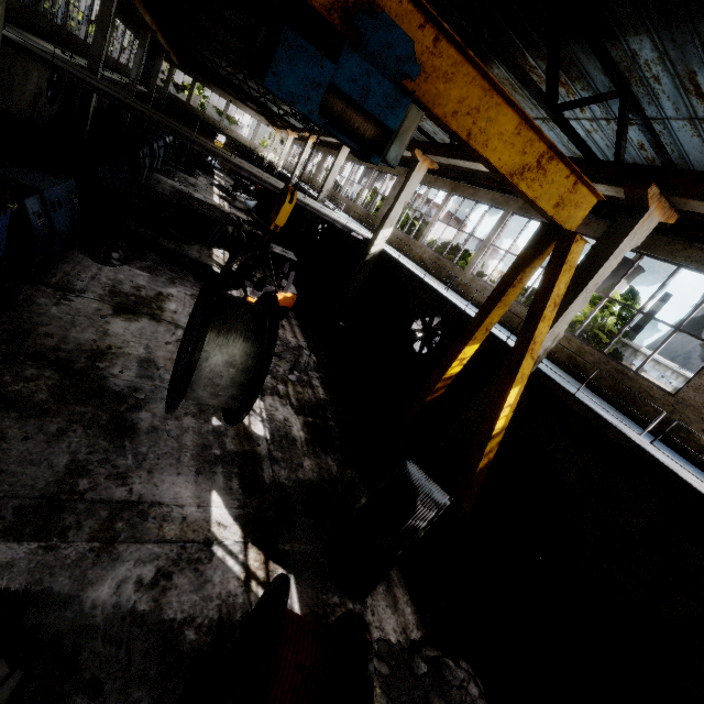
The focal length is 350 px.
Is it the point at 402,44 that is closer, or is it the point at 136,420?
the point at 402,44

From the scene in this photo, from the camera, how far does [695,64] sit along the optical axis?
5.81 meters

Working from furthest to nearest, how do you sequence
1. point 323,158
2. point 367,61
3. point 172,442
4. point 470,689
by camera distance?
point 323,158, point 172,442, point 470,689, point 367,61

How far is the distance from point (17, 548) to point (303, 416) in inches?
222

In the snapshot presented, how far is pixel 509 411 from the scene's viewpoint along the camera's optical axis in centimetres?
666

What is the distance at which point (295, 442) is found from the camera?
7977 millimetres

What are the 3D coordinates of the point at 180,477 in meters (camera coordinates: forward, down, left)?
(5.79, 2.07, 2.81)

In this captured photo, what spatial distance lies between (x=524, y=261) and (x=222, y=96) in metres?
51.4

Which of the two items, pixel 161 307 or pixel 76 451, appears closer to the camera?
pixel 76 451

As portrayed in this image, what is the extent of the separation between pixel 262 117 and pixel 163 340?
48.6 metres

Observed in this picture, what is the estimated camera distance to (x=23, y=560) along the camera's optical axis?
3.95m

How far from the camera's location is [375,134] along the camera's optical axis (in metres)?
4.11

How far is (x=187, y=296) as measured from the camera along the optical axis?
11320 mm

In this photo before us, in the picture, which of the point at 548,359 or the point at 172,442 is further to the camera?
the point at 548,359

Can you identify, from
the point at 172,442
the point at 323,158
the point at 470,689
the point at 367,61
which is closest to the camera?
the point at 367,61

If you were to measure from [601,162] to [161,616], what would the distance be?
35.5 ft

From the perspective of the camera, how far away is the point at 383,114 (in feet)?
13.0

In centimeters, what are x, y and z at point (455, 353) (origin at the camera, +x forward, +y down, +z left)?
(785, 4, -232)

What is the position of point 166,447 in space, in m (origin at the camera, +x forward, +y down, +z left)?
(6.15, 1.66, 3.24)

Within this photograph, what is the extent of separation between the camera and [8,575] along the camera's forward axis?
3777 millimetres

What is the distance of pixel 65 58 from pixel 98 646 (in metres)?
20.2

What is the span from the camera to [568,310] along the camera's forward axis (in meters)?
7.14

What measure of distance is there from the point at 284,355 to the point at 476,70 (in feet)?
27.3
